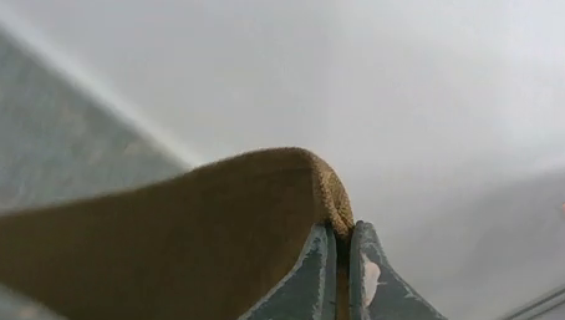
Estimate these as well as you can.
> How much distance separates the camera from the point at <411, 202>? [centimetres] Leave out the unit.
97.7
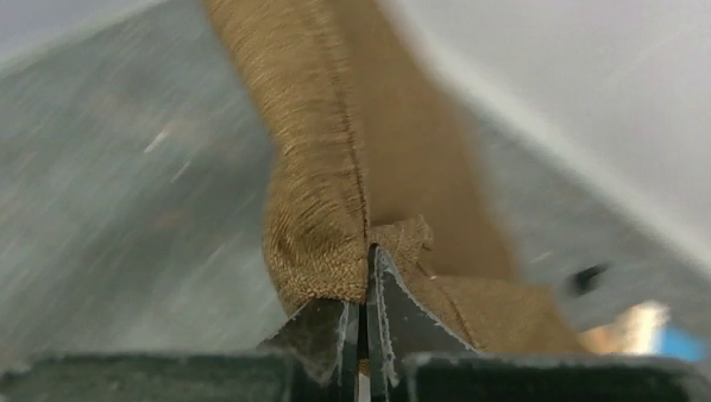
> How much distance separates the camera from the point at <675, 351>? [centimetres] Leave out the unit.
45.5
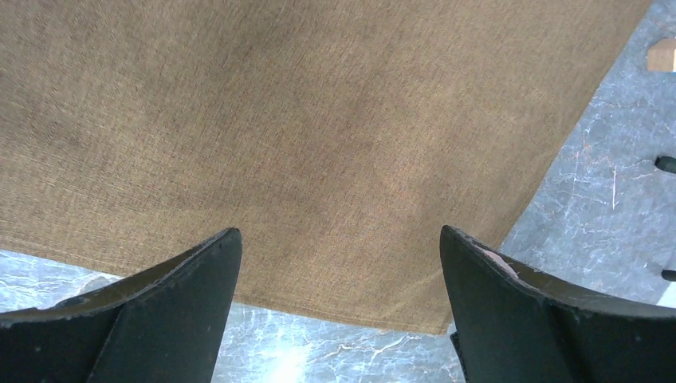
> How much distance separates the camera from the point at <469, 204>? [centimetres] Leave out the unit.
33.7
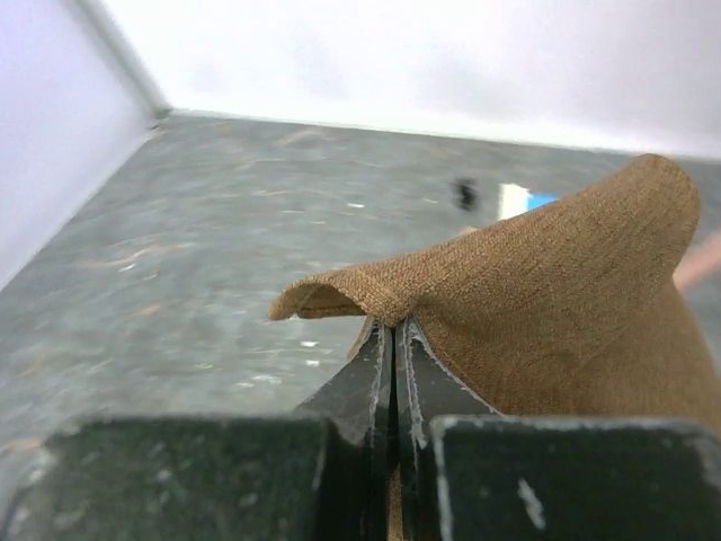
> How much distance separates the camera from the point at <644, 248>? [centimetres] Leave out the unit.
15.7
